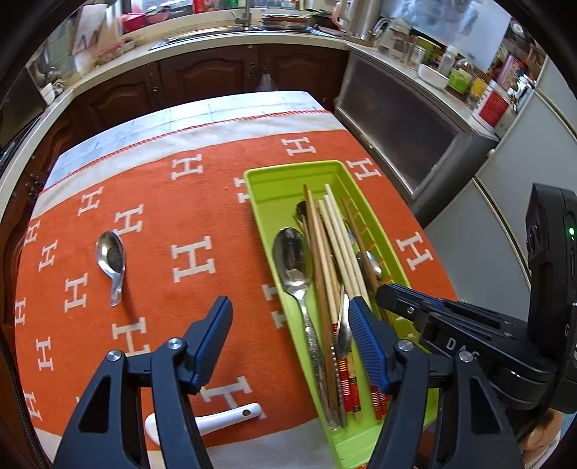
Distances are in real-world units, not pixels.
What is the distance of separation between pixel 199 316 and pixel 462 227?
656 millimetres

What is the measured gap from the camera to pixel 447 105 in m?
0.371

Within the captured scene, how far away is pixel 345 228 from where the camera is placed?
8.64 inches

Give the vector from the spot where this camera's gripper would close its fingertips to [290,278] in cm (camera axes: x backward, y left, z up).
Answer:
(-7.1, -0.4, 0.4)

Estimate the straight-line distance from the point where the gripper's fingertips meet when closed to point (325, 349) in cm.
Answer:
8.5

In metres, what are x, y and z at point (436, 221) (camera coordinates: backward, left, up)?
(-0.572, -0.463, 0.072)

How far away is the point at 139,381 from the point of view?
58 millimetres

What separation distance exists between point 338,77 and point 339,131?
2.163 ft

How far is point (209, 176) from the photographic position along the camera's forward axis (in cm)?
27.6

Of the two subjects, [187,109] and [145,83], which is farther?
[145,83]

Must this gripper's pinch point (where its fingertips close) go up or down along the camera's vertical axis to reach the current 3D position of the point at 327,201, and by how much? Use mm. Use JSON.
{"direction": "up", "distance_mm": 81}

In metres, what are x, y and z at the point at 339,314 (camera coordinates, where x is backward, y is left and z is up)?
(-0.193, -0.048, -0.064)

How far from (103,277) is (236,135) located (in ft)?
0.943

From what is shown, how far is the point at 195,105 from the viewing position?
1.254ft

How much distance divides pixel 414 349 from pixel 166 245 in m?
0.243

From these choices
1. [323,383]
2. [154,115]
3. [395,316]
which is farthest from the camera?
[154,115]

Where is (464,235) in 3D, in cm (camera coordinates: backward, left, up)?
(-47.8, -50.0, 2.8)

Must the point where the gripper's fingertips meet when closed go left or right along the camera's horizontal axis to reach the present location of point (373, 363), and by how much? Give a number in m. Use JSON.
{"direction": "right", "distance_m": 0.034}

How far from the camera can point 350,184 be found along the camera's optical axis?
0.238 metres

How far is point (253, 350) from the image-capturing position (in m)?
0.183

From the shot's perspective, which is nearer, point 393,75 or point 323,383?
point 323,383

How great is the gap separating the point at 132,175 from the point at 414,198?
733 mm

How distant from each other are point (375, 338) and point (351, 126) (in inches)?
36.14

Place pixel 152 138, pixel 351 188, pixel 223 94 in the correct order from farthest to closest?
pixel 223 94 → pixel 152 138 → pixel 351 188

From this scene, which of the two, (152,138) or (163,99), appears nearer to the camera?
(152,138)

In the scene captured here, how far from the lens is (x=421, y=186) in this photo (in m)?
0.574

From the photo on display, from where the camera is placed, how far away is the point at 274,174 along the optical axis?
23.6 centimetres
